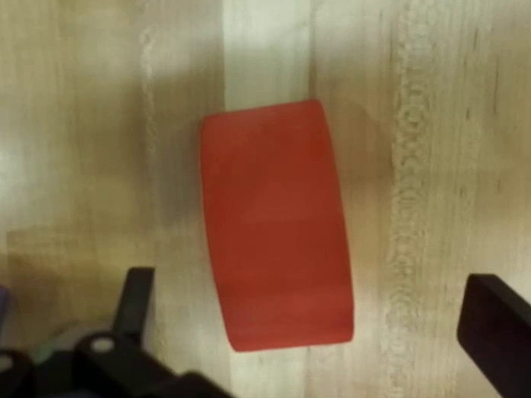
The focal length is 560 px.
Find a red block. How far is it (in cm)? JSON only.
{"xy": [273, 202], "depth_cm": 14.9}
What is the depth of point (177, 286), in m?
0.20
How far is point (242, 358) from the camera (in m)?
0.20
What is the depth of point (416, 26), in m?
0.17
